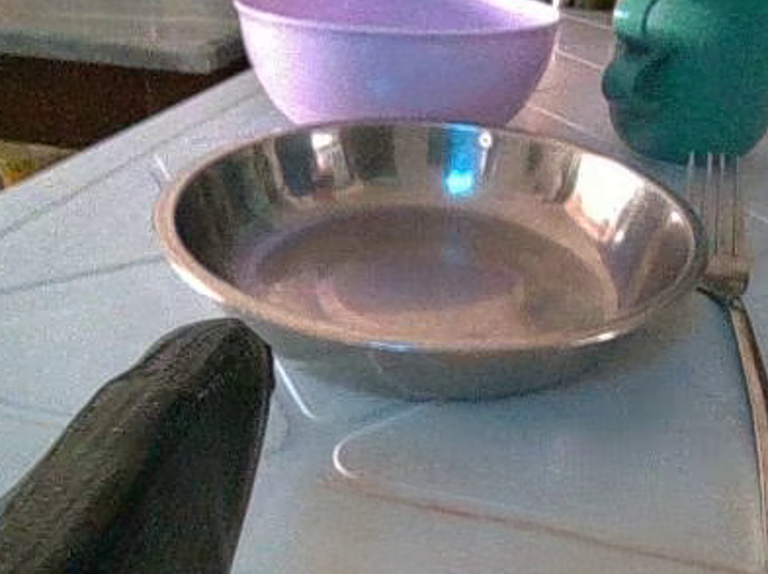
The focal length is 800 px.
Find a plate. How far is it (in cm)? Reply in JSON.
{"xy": [432, 250], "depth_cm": 26.8}
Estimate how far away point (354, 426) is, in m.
0.189
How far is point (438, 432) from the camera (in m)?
0.189
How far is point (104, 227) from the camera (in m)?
0.279
